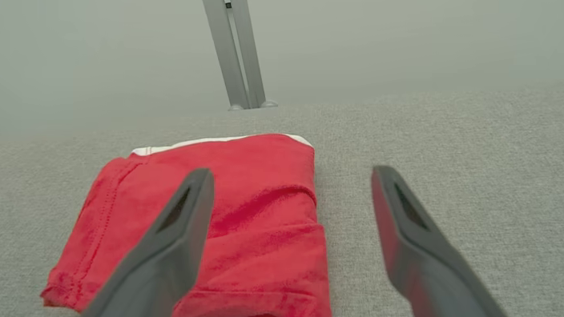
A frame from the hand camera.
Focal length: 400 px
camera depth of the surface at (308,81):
78.2 centimetres
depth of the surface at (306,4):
70.0 centimetres
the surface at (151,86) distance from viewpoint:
81.8 centimetres
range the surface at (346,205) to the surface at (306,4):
50.6 centimetres
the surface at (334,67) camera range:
76.1 centimetres
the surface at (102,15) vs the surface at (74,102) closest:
The surface at (102,15)
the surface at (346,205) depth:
30.1 centimetres
